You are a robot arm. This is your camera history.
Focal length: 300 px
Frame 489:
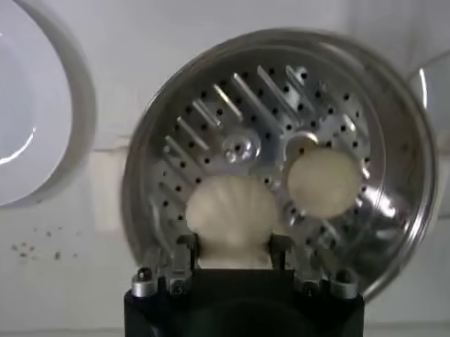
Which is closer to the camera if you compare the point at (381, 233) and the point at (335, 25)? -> point at (381, 233)
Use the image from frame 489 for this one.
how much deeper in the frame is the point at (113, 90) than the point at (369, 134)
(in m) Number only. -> 0.095
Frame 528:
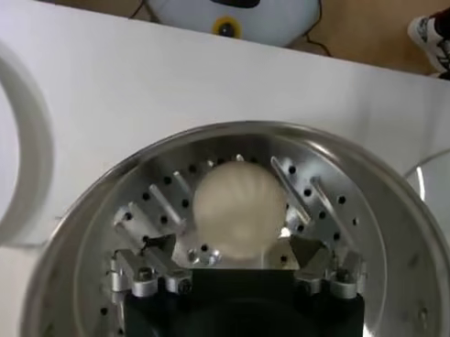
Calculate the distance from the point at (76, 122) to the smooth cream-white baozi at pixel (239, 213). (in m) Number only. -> 0.271
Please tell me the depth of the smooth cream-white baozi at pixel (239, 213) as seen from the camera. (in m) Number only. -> 0.220
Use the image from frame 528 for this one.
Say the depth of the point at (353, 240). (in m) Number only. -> 0.281
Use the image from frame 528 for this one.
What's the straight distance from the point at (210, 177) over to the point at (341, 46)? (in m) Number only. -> 1.156
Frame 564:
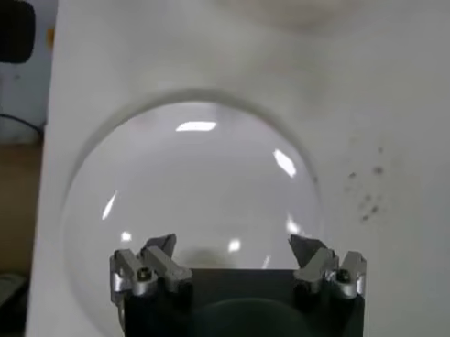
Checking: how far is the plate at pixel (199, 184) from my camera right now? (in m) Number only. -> 0.384
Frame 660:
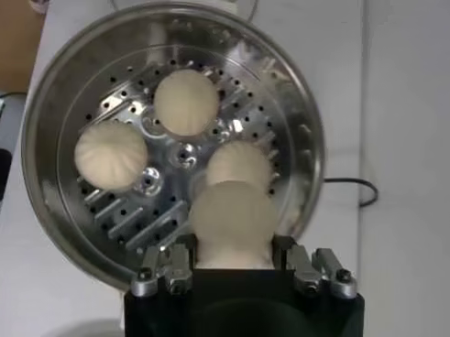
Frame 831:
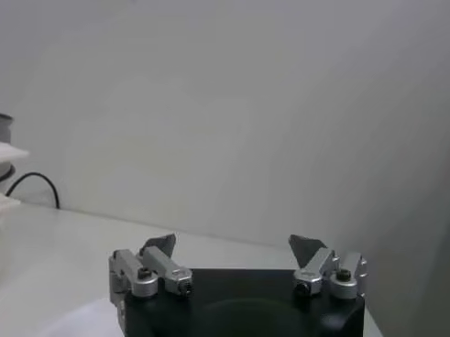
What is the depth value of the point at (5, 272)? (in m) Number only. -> 0.432
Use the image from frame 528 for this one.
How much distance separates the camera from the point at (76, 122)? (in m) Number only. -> 0.378
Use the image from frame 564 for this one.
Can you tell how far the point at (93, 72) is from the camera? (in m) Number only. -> 0.367
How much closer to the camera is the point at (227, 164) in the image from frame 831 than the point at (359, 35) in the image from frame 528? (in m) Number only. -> 0.557
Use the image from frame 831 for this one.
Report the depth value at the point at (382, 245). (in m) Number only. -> 0.615
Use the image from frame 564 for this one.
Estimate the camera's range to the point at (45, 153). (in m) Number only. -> 0.357
